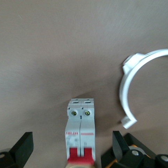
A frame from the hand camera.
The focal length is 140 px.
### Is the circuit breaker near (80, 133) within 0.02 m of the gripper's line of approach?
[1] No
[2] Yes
2

